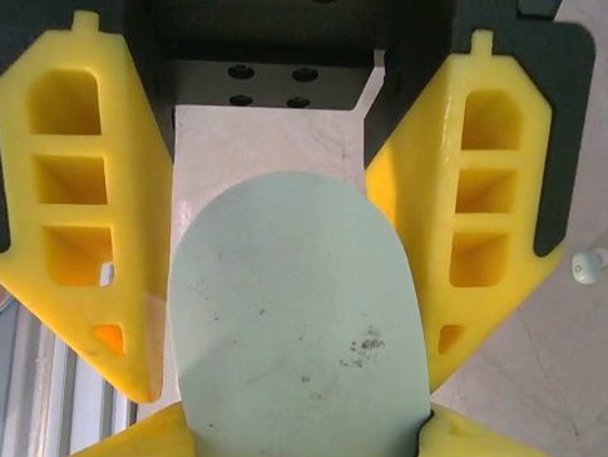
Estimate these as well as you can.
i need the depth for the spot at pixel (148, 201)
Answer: 87 millimeters
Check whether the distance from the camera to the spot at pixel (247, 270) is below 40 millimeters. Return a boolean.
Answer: false
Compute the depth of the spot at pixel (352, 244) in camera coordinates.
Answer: 78 millimeters
